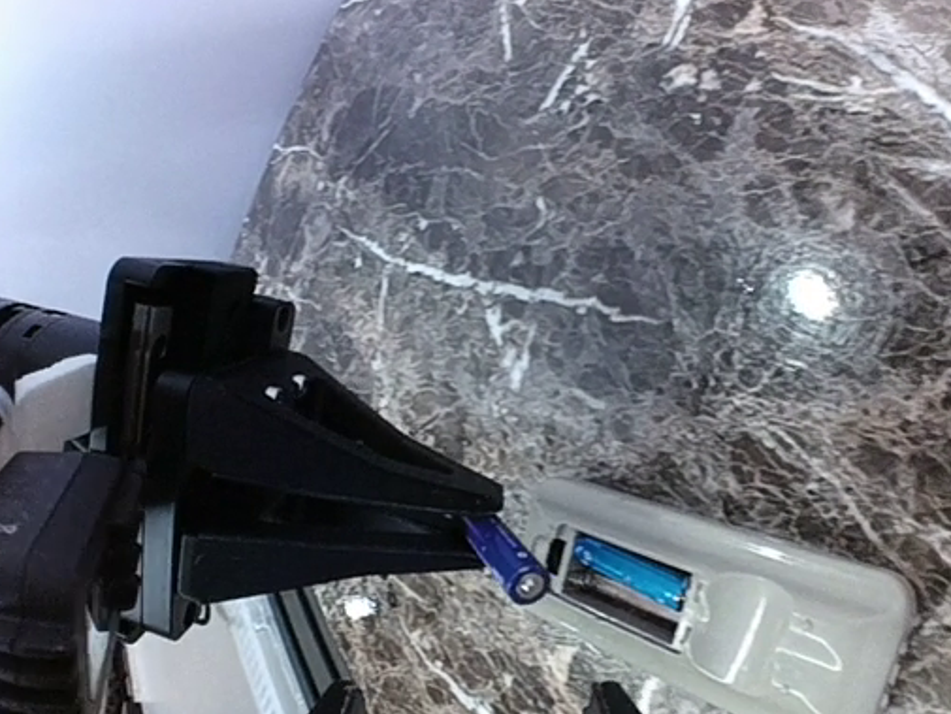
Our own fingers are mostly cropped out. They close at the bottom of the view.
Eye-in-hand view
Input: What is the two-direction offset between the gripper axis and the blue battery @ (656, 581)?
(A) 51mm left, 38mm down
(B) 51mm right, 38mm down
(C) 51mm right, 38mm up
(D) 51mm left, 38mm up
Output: (B) 51mm right, 38mm down
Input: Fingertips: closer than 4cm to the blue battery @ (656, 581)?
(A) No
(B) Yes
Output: (A) No
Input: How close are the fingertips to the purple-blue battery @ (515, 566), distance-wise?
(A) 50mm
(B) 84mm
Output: (A) 50mm
